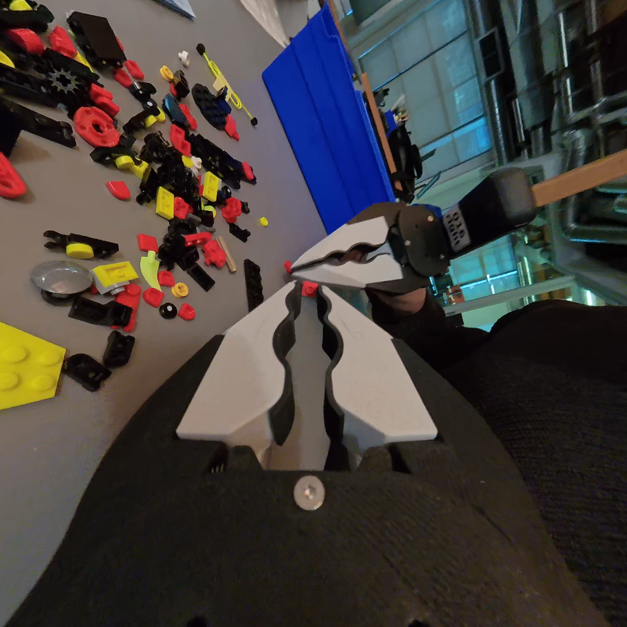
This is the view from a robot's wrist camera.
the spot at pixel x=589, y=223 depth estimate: 3105 mm
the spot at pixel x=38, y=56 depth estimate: 107 mm
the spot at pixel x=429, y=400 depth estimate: 72 mm
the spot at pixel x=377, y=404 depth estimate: 72 mm
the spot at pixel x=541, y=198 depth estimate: 2321 mm
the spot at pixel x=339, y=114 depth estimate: 328 mm
